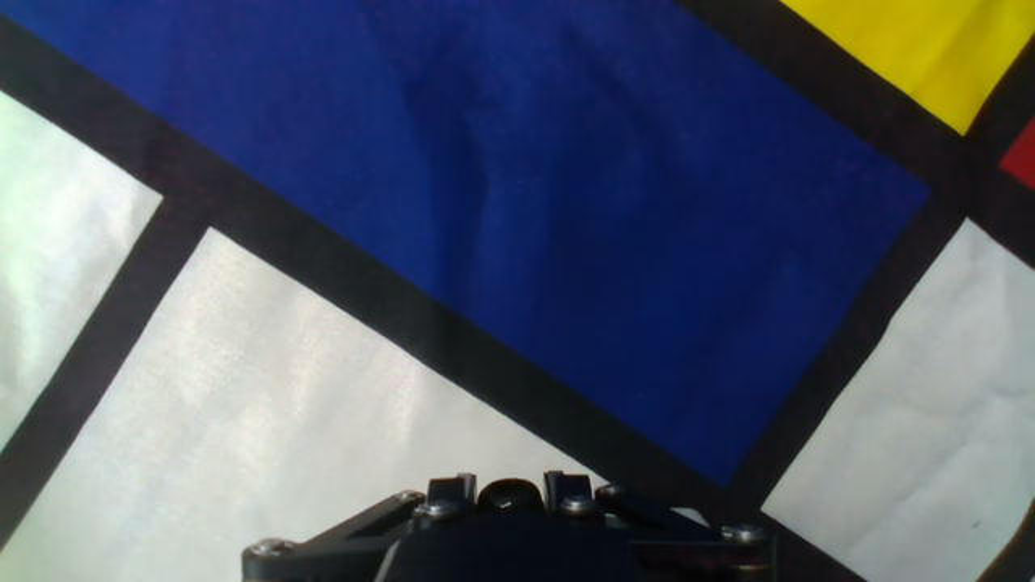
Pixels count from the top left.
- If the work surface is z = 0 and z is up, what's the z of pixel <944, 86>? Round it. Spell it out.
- zero centimetres
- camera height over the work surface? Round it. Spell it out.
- thirty-one centimetres
